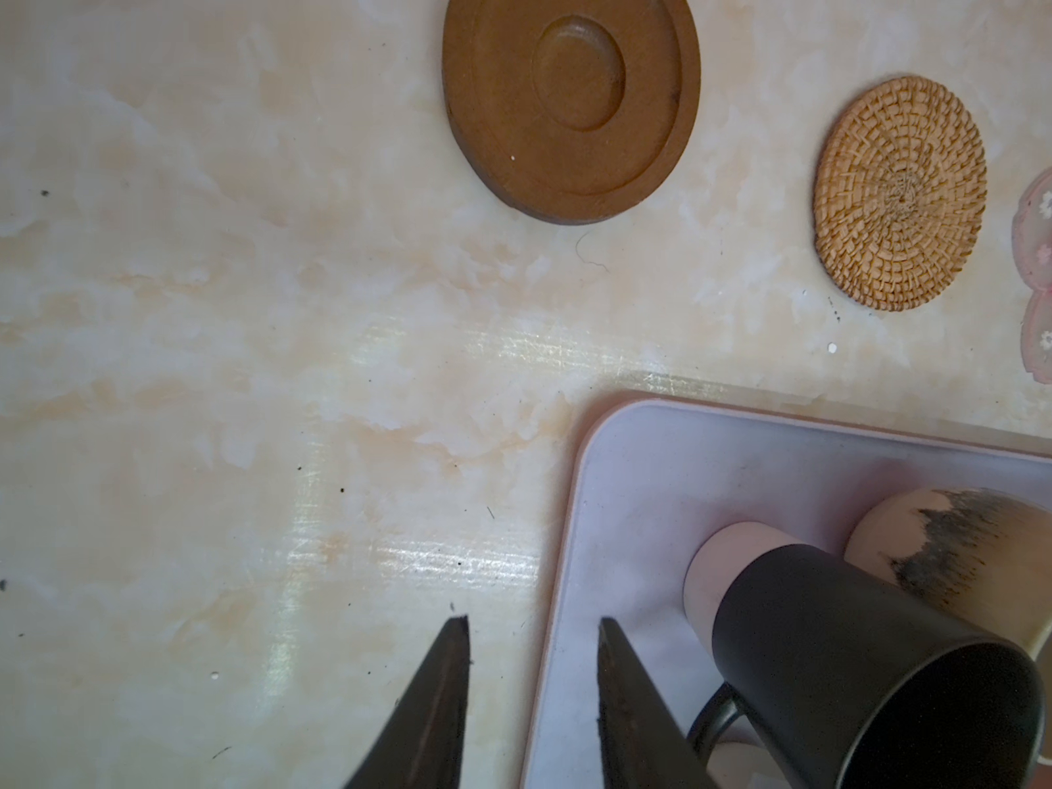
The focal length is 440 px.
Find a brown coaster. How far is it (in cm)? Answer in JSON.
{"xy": [569, 77], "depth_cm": 18.5}
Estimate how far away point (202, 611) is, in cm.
18.7
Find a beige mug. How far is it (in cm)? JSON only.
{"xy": [990, 557], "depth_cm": 18.6}
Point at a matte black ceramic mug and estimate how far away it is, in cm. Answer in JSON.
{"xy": [885, 697], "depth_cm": 13.3}
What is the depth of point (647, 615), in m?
0.233
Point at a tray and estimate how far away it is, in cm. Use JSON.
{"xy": [683, 469], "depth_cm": 22.5}
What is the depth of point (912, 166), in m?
0.227
